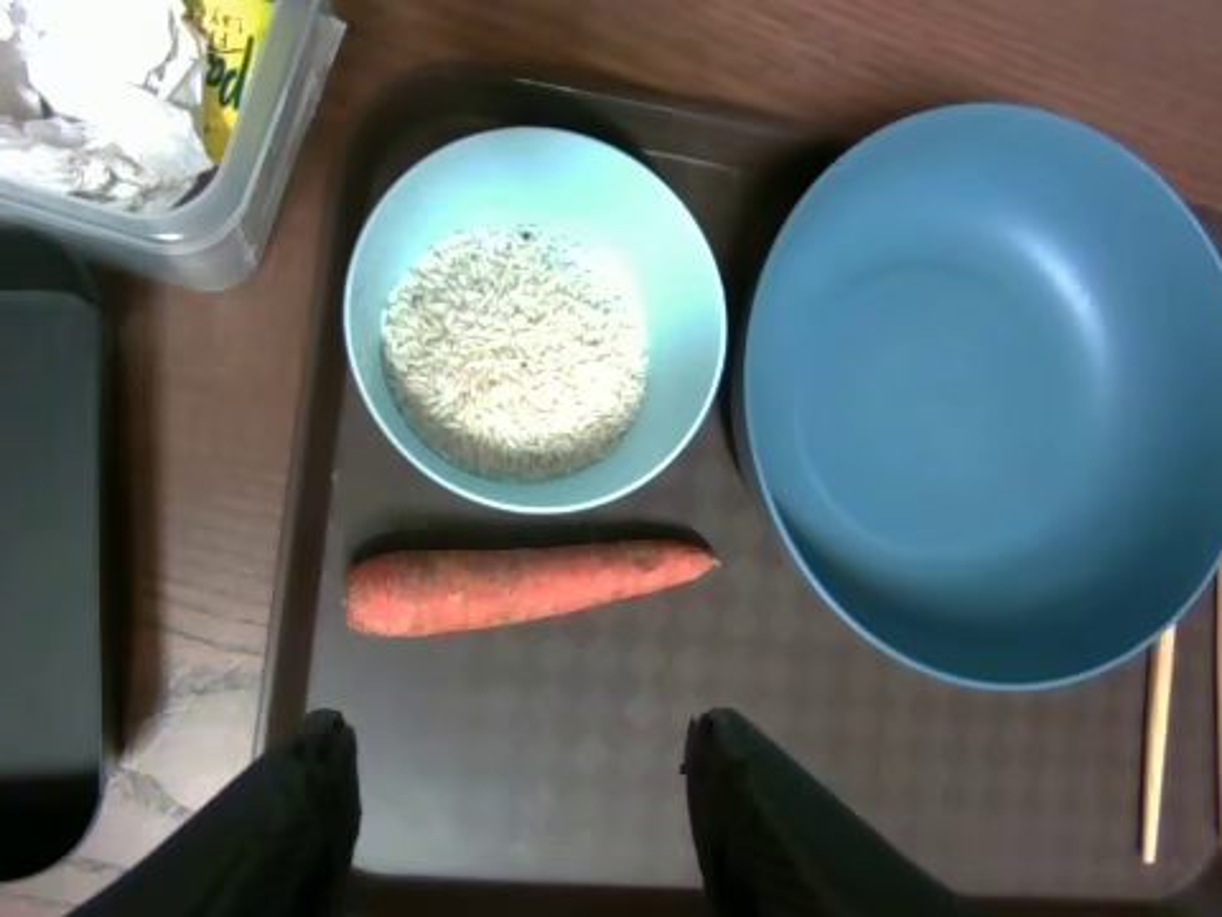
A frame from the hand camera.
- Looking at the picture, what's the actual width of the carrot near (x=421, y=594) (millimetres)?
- My estimate is 24 millimetres.
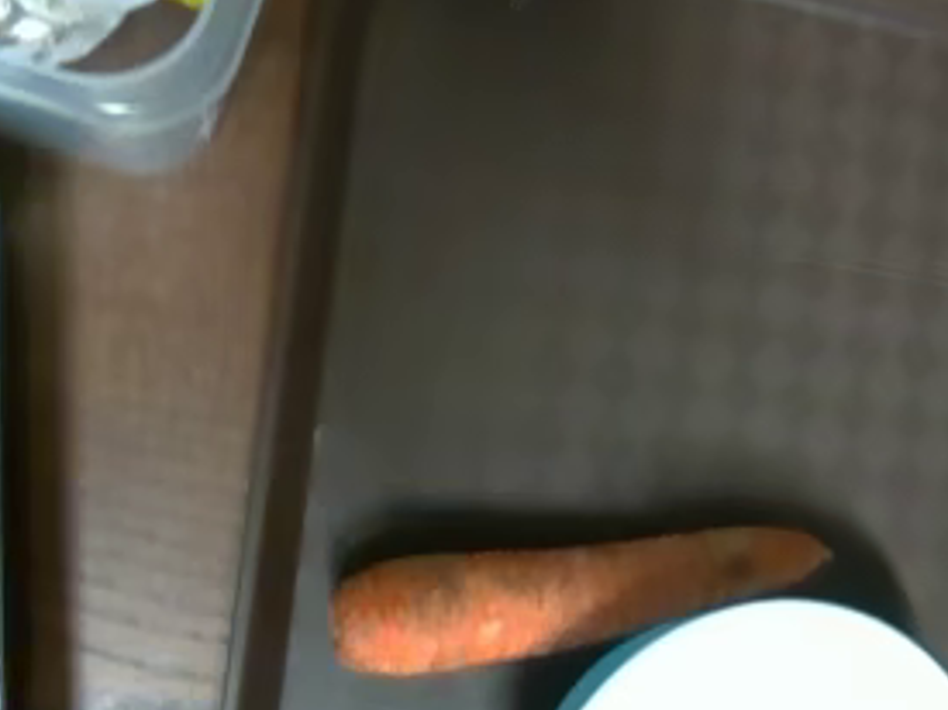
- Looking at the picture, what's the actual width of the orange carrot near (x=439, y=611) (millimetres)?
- My estimate is 23 millimetres.
